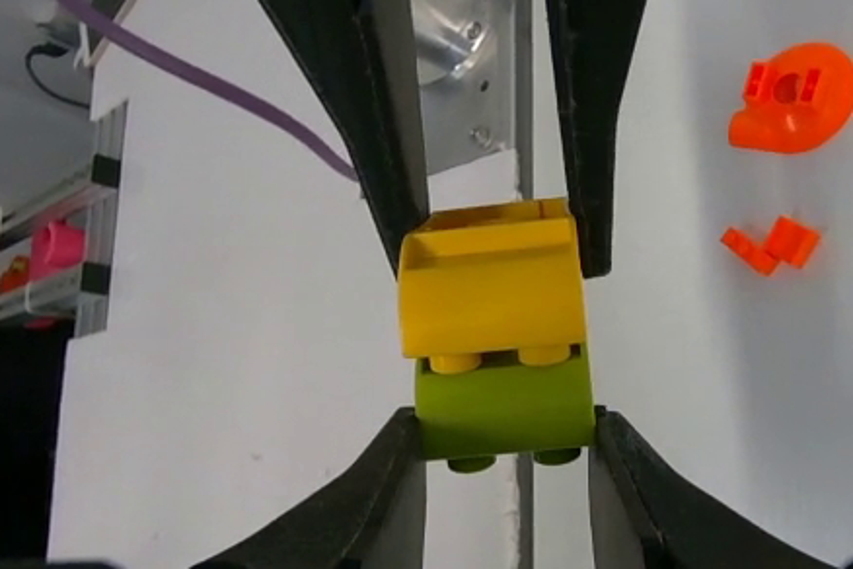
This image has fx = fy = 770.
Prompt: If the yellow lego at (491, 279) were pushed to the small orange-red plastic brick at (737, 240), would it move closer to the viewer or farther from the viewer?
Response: farther

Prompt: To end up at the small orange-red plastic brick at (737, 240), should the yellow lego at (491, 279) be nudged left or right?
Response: right

